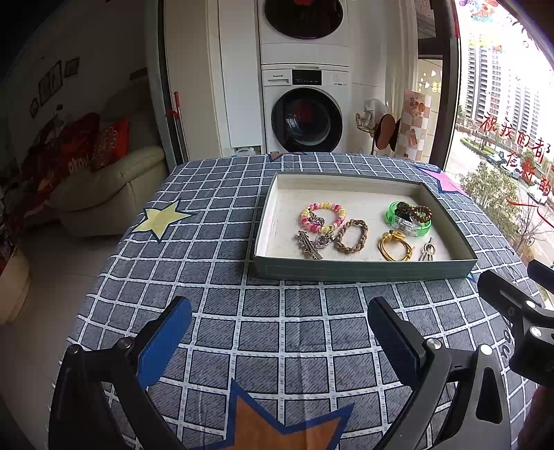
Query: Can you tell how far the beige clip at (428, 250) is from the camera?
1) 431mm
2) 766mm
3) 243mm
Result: 3
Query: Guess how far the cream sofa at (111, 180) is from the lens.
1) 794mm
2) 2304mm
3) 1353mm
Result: 1
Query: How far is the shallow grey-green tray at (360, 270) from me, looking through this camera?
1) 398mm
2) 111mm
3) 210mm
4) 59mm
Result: 3
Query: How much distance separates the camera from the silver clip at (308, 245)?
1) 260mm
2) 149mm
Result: 1
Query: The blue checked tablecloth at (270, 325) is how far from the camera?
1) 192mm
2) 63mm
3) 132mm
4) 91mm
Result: 1
